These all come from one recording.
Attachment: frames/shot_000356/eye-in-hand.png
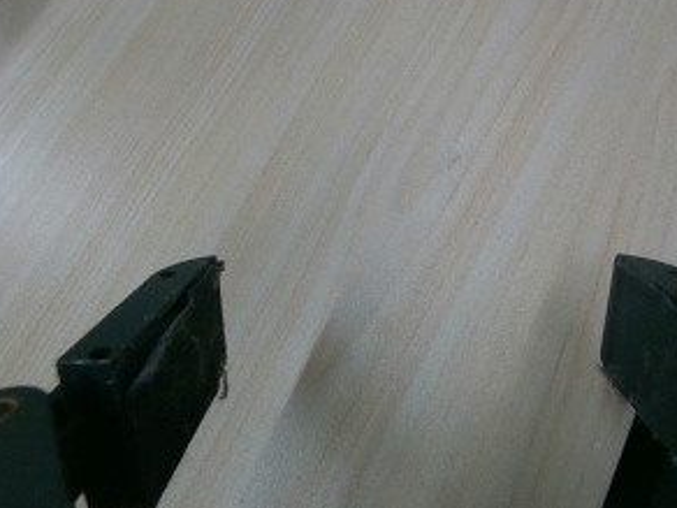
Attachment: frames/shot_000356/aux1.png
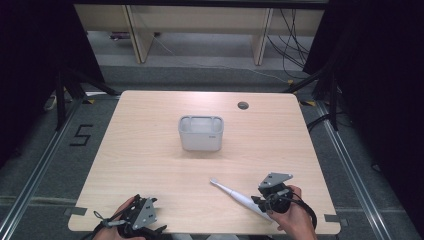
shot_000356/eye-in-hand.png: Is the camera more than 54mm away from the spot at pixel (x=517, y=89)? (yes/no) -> yes
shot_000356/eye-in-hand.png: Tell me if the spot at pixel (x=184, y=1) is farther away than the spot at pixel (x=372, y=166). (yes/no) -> yes
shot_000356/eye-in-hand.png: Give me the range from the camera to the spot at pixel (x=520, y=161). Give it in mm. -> The distance between the camera and the spot at pixel (x=520, y=161) comes out to 124mm.
